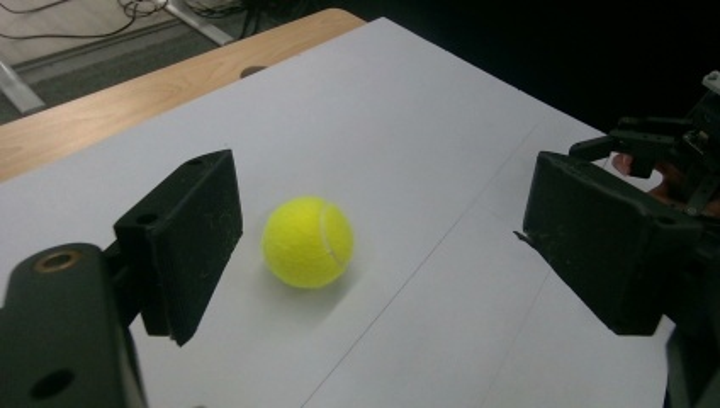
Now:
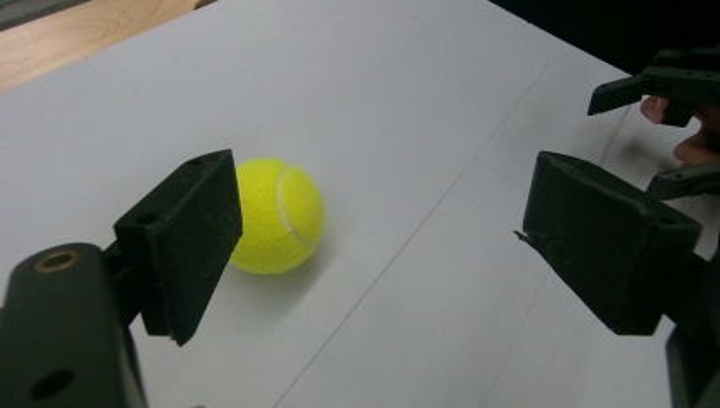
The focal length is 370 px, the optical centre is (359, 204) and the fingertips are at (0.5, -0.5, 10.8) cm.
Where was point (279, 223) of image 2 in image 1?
[320, 245]
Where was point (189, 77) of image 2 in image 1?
[237, 132]
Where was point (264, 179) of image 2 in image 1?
[309, 212]
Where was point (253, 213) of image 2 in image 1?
[302, 236]
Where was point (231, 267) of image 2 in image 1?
[275, 280]
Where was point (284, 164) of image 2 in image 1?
[324, 201]
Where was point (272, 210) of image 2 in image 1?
[316, 235]
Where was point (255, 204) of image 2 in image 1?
[303, 230]
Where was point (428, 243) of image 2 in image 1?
[437, 268]
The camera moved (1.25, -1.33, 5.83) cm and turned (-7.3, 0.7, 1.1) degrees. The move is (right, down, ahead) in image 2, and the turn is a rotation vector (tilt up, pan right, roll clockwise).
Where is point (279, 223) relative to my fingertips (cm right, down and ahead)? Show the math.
Match in image 1: (320, 245)
Lens distortion: small
Without the rotation = (320, 245) rotated by (7.3, -0.7, -1.1) degrees = (316, 198)
Shift in x = 316 − 279 = 37 px
Pixels from centre = 316 − 359 = -43 px
Depth = (focal length × move right − pixels from centre × move ahead) ÷ shift = (370 × 1.25 − (-43) × 5.83) ÷ 37 = (462.5 − (-250.69)) ÷ 37 = 713.19 ÷ 37 = 19.3 cm
Right of the camera = (x − centre x) × depth ÷ focal length = (279 − 359) × 19.3 ÷ 370 = -4.2 cm
Down from the camera = (y − centre y) × depth ÷ focal length = (223 − 204) × 19.3 ÷ 370 = 1.0 cm
Offset = (right, down, depth) − fingertips = (-4.2, 1.0, 19.3) − (0.5, -0.5, 10.8) = (-4.7, 1.5, 8.5) cm
Would closing now pinch that exact spot? no
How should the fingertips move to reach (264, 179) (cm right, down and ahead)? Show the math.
Match in image 1: (309, 212)
Lens distortion: small
Without the rotation = (309, 212) rotated by (7.3, -0.7, -1.1) degrees = (304, 166)
Shift in x = 304 − 264 = 40 px
Pixels from centre = 304 − 359 = -55 px
Depth = (focal length × move right − pixels from centre × move ahead) ÷ shift = (370 × 1.25 − (-55) × 5.83) ÷ 40 = (462.5 − (-320.65)) ÷ 40 = 783.15 ÷ 40 = 19.6 cm
Right of the camera = (x − centre x) × depth ÷ focal length = (264 − 359) × 19.6 ÷ 370 = -5.0 cm
Down from the camera = (y − centre y) × depth ÷ focal length = (179 − 204) × 19.6 ÷ 370 = -1.3 cm
Offset = (right, down, depth) − fingertips = (-5.0, -1.3, 19.6) − (0.5, -0.5, 10.8) = (-5.5, -0.8, 8.8) cm
Would closing now pinch that exact spot? no
